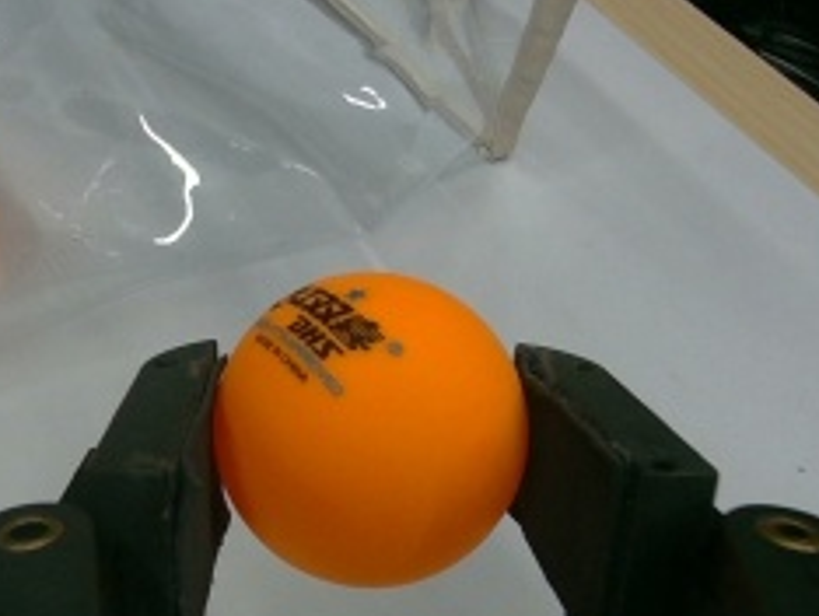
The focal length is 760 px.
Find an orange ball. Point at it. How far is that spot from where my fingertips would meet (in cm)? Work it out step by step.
Where the fingertips would meet: at (363, 403), depth ≈ 11.2 cm
Orange ball: at (369, 425), depth ≈ 7.0 cm
Ahead = object depth - fingertip depth = 7.0 - 11.2 = -4.2 cm
Right of the fingertips ≈ -0.3 cm
Down from the fingertips ≈ -0.1 cm
Distance = √(ahead² + right² + down²) = √((-4.2)² + (-0.3)² + (-0.1)²) = 4.2 cm
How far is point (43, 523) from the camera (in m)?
0.067
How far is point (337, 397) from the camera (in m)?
0.071
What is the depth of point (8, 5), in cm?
26.3
